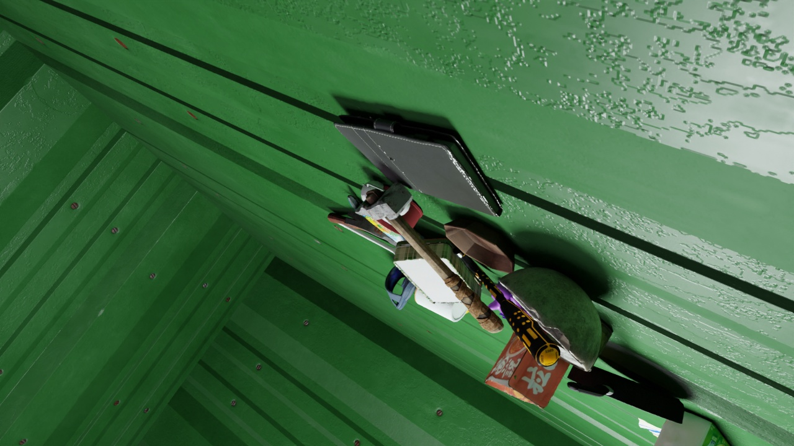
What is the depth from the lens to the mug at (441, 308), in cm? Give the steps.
Opposite edges: (414, 294), (467, 312)
Real size parallel to the image plane ≈ 13.1 cm
Size in the image = √((467 - 414)² + (312 - 294)²) = 56 px
Focal length ≈ 570 px
Depth = focal length · real size / size in the image = 570 · 13.1 / 56 = 133.3 cm
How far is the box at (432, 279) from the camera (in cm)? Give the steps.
Opposite edges: (401, 244), (457, 301)
Real size parallel to the image plane ≈ 15.8 cm
Size in the image = √((457 - 401)² + (301 - 244)²) = 80 px
Depth = focal length · real size / size in the image = 570 · 15.8 / 80 = 112.6 cm
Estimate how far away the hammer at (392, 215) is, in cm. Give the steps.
Opposite edges: (365, 198), (503, 324)
Real size parallel to the image plane ≈ 30.1 cm
Size in the image = √((503 - 365)² + (324 - 198)²) = 187 px
Depth = focal length · real size / size in the image = 570 · 30.1 / 187 = 91.7 cm
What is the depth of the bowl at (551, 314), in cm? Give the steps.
Opposite edges: (509, 273), (590, 370)
Real size parallel to the image plane ≈ 18.4 cm
Size in the image = √((590 - 509)² + (370 - 273)²) = 126 px
Depth = focal length · real size / size in the image = 570 · 18.4 / 126 = 83.2 cm
